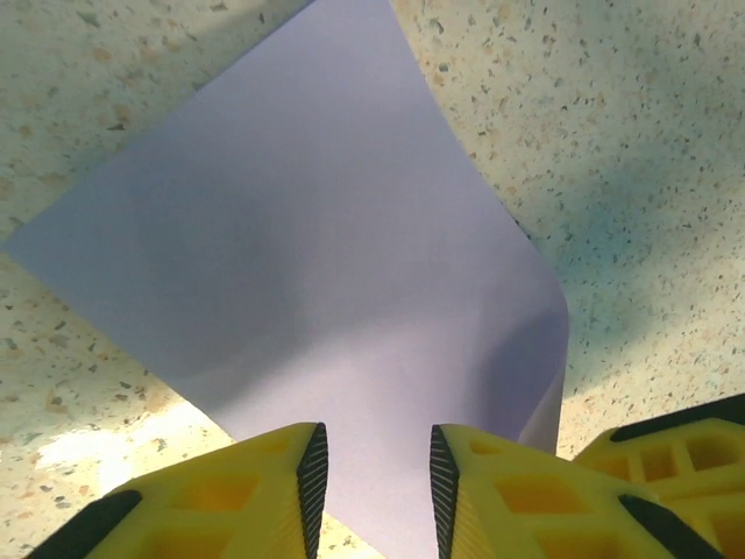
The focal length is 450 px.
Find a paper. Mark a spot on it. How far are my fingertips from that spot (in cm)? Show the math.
Where the fingertips would meet: pixel (378, 445), depth ≈ 9.3 cm
Paper: pixel (298, 250), depth ≈ 11.7 cm
Forward = object depth − fingertip depth = 11.7 − 9.3 = 2.4 cm
Right of the fingertips ≈ -2.0 cm
Down from the fingertips ≈ -4.1 cm
Straight-line distance = √(forward² + right² + down²) = √(2.4² + (-2.0)² + (-4.1)²) = 5.2 cm
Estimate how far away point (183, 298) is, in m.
0.11
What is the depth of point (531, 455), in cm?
7.3
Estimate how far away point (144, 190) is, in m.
0.10
